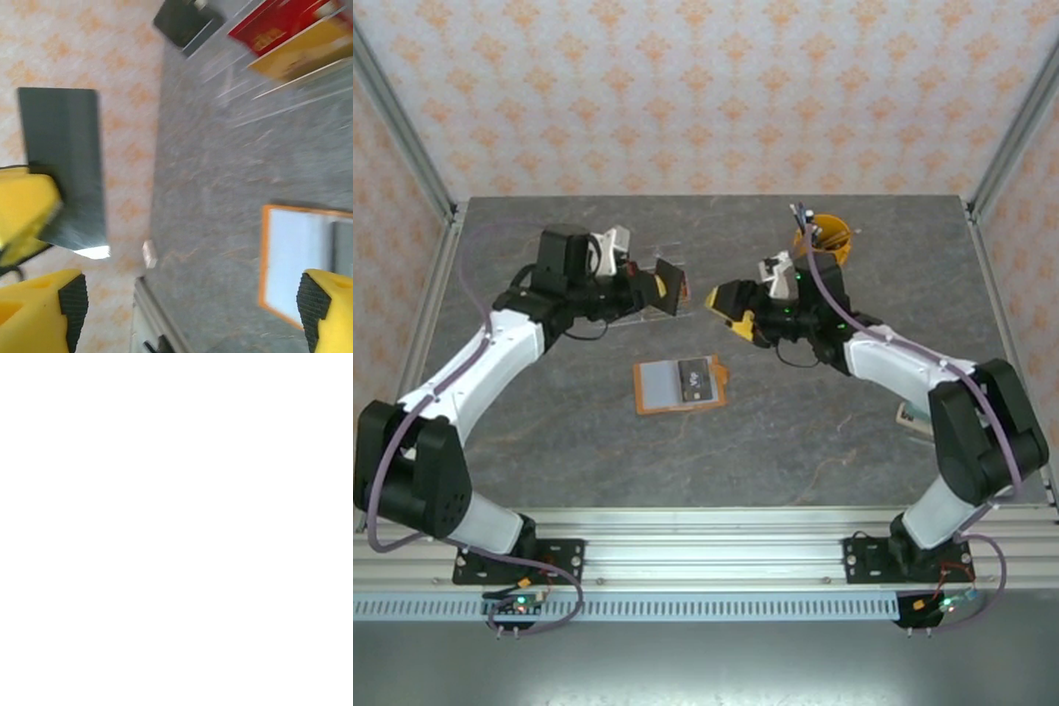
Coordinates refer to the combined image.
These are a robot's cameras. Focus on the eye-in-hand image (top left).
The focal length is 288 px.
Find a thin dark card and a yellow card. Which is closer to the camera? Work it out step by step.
Thin dark card: at (64, 169), depth ≈ 14.4 cm
Yellow card: at (306, 48), depth ≈ 21.5 cm
Compare the depths: 14.4 < 21.5
Answer: thin dark card
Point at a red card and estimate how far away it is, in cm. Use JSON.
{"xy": [284, 18], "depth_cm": 20.7}
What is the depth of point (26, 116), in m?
0.146
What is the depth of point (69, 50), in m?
0.605
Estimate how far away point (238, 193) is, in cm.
35.5
